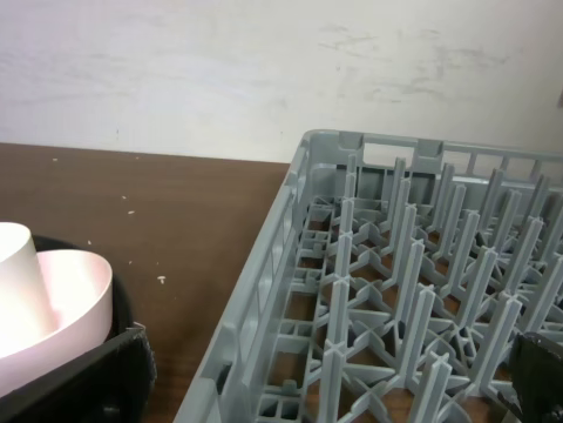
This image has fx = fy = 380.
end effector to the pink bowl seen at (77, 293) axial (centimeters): 18
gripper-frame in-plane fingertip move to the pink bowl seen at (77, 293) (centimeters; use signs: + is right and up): [-21, -12]
